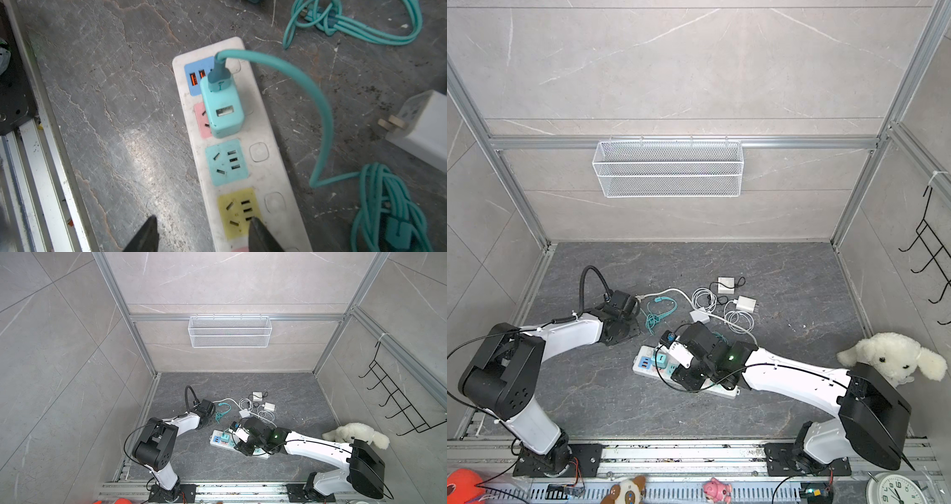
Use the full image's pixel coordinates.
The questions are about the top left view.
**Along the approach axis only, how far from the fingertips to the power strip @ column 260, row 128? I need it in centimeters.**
~8.3 centimeters

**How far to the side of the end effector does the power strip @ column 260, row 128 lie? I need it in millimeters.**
55 millimeters to the right

